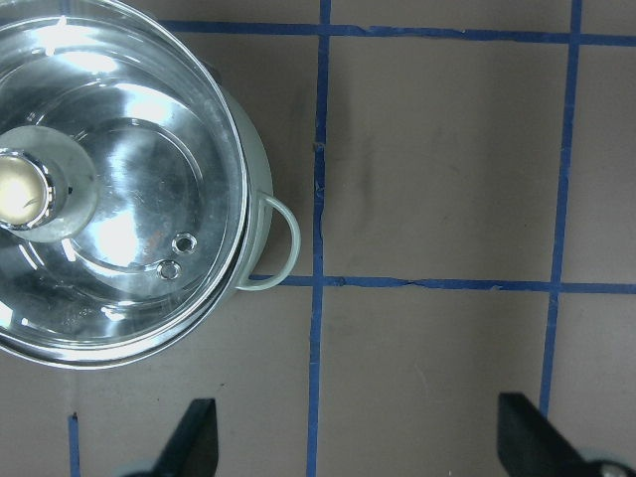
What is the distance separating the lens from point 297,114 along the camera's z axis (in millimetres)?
437

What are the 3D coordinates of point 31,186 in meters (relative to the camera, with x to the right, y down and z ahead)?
(-0.156, -0.029, 0.249)

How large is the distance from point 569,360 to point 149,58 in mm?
475

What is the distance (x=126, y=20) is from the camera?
0.304 metres

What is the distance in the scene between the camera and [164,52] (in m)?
0.314

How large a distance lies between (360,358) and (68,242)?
0.294 m

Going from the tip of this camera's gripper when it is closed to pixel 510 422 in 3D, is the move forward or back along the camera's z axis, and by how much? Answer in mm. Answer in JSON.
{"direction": "back", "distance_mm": 25}

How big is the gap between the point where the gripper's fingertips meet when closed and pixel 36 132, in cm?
23.9

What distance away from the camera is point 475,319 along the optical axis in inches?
18.27

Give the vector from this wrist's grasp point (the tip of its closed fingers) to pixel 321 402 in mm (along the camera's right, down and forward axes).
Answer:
(-10, 109, 313)

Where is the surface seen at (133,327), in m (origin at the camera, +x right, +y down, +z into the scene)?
(-0.139, 0.065, 0.344)

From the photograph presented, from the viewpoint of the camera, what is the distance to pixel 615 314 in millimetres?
465

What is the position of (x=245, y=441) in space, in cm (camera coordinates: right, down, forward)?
(-7.6, 20.9, 47.8)

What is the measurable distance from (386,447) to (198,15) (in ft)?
1.524

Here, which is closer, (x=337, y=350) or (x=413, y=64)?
(x=413, y=64)

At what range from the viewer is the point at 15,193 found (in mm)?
249

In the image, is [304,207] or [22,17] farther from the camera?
[304,207]

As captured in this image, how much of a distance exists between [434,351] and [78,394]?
365 millimetres

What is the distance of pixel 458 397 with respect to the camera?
1.556ft

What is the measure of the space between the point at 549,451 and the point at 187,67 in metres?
0.302

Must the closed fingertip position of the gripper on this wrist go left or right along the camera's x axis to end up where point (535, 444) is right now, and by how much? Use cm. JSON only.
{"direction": "right", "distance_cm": 4.4}

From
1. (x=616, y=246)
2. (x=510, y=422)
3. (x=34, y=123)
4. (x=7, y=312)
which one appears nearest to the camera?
(x=510, y=422)

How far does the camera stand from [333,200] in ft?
1.469

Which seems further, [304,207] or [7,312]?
[304,207]

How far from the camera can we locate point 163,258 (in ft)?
1.353

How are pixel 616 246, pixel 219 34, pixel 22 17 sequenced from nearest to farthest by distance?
pixel 22 17, pixel 219 34, pixel 616 246

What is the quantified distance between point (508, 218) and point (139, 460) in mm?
449
